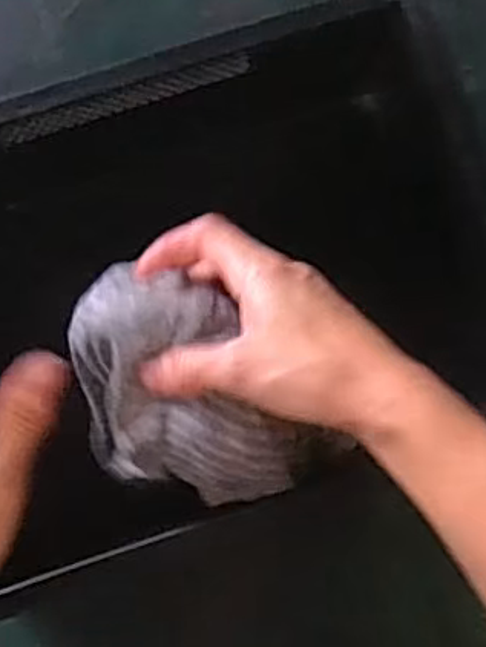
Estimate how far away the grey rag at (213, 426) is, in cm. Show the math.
Edge pixels: (105, 270), (289, 490)
Real span ≈ 12.9 cm
Apparent span = √((289 - 105)² + (490 - 270)²) = 287 px
Focal length ≈ 870 px
Depth = focal length · real span / apparent span = 870 · 12.9 / 287 = 39.1 cm
